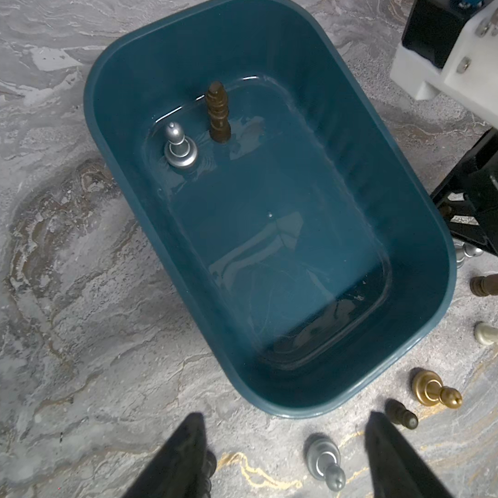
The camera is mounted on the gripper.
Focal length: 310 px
Prompt: If an object sitting exactly at the photo's centre swapped places with the golden metallic pawn seen at column 433, row 389, which way would the golden metallic pawn seen at column 433, row 389 move, left or right?
Response: left

Prompt: Scanning this image left to right, as in English, would you reach the golden metallic pawn seen at column 433, row 389 after or before the centre?
Response: after

